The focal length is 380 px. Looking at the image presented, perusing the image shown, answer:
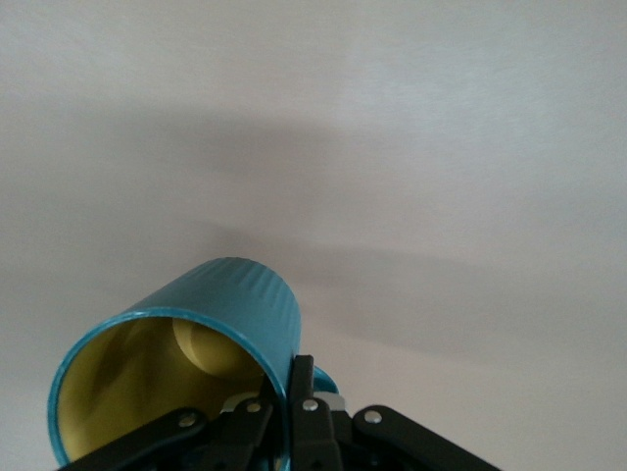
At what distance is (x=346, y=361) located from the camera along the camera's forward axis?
323mm

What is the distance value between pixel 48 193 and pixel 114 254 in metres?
0.068

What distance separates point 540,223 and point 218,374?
0.804 ft

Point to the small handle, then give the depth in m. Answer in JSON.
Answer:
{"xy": [323, 379], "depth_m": 0.220}

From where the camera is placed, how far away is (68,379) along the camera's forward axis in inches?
5.34

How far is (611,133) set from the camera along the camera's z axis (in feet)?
0.836

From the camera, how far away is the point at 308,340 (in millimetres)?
319

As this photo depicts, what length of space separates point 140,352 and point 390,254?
0.604 feet

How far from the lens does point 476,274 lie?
29.1 centimetres

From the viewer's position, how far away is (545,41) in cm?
24.2

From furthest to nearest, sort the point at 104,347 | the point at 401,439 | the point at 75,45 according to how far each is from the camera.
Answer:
the point at 75,45 > the point at 104,347 > the point at 401,439

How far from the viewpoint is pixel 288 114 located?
10.53 inches

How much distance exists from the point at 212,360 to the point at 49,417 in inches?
3.63

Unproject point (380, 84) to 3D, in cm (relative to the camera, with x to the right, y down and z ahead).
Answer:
(4.4, -10.3, 25.7)

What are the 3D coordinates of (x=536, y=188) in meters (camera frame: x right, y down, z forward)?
(0.158, -0.034, 0.269)

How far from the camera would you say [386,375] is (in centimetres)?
32.4

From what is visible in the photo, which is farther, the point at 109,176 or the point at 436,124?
the point at 109,176

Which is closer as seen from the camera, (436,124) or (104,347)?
(104,347)
